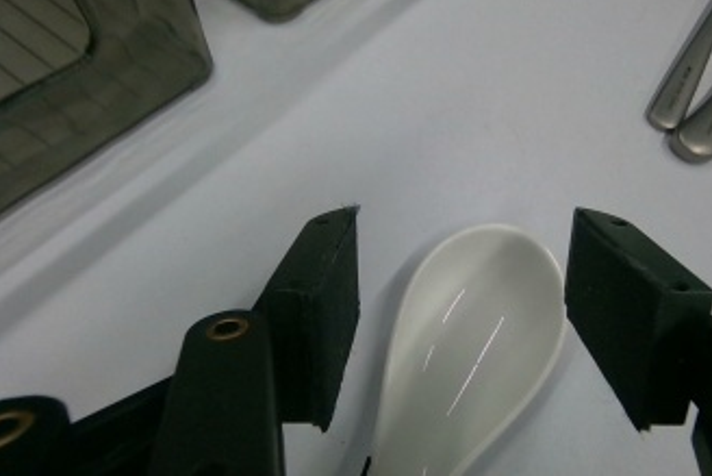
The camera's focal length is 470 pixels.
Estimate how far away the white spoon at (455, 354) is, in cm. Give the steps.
True size ≈ 4.4 cm
Edge pixels: (392, 339), (548, 378)
Size in the image = √((548 − 392)² + (378 − 339)²) = 161 px
Distance = focal length × true size ÷ size in the image = 470 × 4.4 ÷ 161 = 12.8 cm
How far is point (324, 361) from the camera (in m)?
0.07
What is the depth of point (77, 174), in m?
0.15
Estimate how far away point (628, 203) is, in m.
0.17
